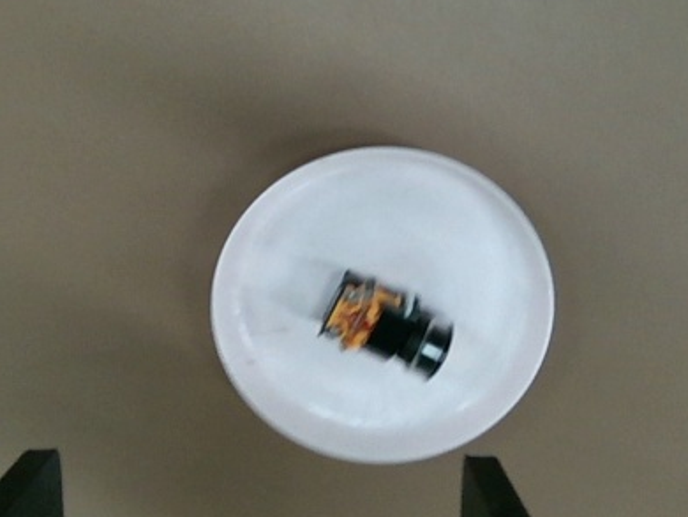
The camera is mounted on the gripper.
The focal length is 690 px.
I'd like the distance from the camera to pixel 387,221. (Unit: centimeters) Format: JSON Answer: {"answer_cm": 36.3}
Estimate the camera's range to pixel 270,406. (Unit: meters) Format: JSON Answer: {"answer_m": 0.397}
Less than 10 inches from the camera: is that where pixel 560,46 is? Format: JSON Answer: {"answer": false}
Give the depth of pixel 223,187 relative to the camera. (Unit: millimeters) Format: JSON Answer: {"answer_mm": 367}
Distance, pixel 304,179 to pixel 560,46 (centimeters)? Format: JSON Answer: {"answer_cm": 14.4}
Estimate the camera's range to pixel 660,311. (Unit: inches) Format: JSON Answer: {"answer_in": 15.2}
